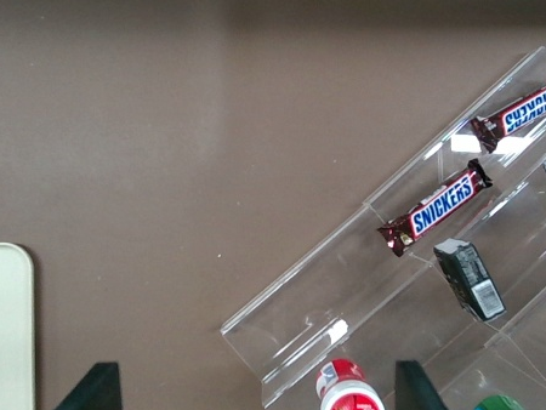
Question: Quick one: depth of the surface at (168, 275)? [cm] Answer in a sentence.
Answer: That's 60.5 cm.

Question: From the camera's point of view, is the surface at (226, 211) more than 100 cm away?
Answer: no

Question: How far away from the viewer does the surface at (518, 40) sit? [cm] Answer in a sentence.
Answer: The camera is 60.8 cm from the surface at (518, 40).

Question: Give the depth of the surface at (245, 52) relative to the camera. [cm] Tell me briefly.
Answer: Around 60.5 cm.

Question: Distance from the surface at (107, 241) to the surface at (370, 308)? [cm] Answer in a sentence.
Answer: It comes to 33.6 cm.

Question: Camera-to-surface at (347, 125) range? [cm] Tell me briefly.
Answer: Maybe 60.4 cm.

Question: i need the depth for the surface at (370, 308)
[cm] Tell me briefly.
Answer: Around 58.9 cm.

